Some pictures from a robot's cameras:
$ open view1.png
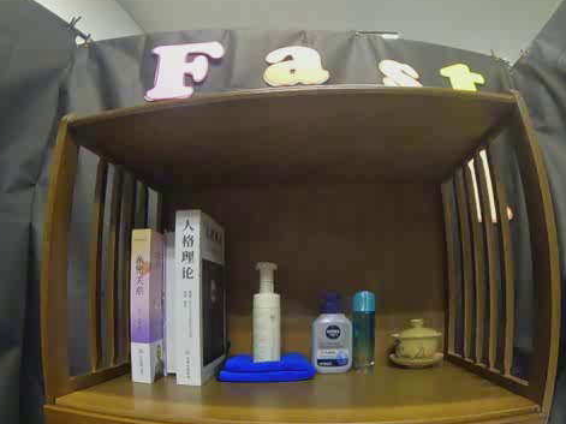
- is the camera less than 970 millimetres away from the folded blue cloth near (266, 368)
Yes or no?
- Yes
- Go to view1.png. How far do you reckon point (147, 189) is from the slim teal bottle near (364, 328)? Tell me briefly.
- About 453 millimetres, straight-line.
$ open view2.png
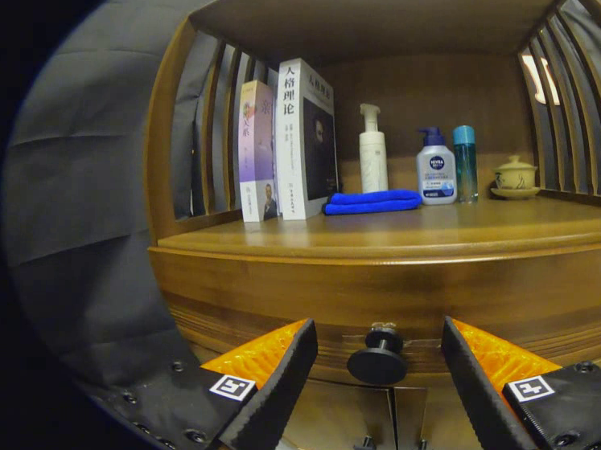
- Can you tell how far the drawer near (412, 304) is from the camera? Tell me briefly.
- Depth: 151 millimetres.
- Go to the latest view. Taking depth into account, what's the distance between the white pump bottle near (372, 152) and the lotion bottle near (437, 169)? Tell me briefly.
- Around 105 millimetres, point to point.
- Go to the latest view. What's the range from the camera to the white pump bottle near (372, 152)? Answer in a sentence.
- It's roughly 385 millimetres from the lens.
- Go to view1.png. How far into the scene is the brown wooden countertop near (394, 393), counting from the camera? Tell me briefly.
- Estimated at 403 millimetres.
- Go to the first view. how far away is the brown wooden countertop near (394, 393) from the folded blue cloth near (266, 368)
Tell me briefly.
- Approximately 178 millimetres.
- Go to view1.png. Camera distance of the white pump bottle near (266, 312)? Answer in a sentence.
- The white pump bottle near (266, 312) sits about 571 millimetres away.
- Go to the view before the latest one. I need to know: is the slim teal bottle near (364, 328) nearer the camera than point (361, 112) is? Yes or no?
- No
